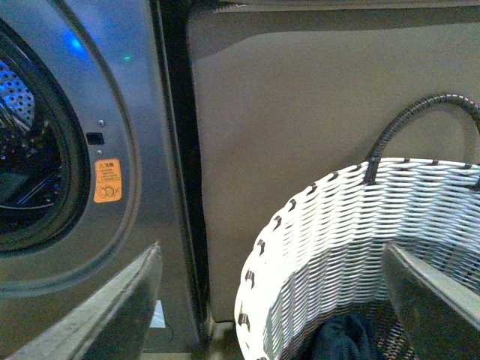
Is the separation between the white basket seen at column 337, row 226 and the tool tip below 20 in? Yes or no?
yes

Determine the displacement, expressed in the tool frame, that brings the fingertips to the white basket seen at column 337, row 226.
4.3 in right, 6.1 in down, 8.3 in forward

